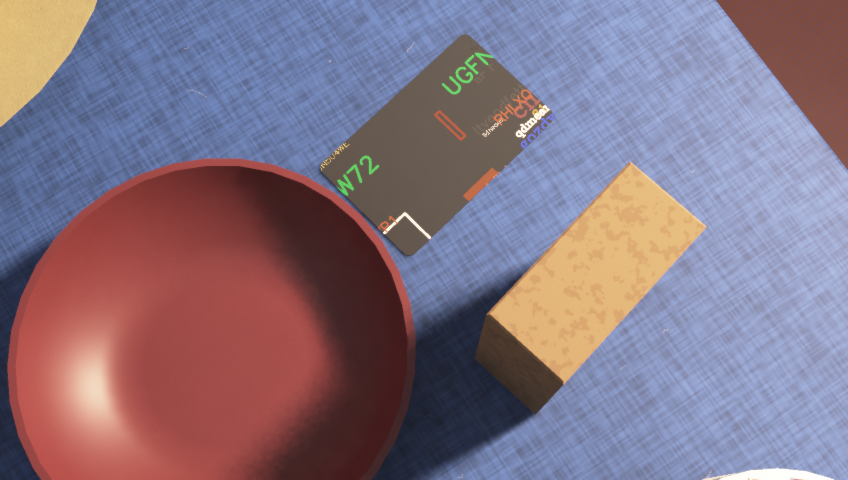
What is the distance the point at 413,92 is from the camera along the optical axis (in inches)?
18.44

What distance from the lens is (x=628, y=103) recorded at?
0.468 meters

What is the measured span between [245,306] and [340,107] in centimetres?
9.2

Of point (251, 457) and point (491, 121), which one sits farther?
point (491, 121)

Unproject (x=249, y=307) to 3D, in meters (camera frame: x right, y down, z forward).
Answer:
(-0.069, 0.027, 0.443)

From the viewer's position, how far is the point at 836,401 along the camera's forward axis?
1.431ft

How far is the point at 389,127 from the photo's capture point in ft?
1.524

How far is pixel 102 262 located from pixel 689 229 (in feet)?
0.730

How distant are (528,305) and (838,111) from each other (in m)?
1.232

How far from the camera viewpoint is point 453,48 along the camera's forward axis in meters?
0.473

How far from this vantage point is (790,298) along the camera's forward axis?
44.7cm

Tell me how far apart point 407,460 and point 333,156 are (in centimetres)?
12.7

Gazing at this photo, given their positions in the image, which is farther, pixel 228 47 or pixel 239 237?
pixel 228 47

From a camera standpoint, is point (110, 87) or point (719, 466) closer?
point (719, 466)

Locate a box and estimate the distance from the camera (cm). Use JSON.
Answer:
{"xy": [584, 286], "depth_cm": 35.2}

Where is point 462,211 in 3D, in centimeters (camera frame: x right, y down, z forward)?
(1.6, -1.2, 45.6)

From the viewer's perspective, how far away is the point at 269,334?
0.440 metres

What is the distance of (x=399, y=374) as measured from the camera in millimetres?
411
